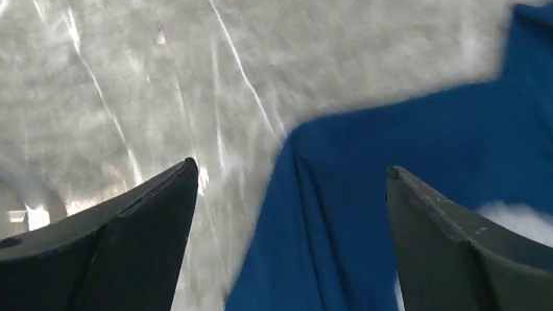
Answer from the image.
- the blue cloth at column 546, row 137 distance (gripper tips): 26.3 cm.
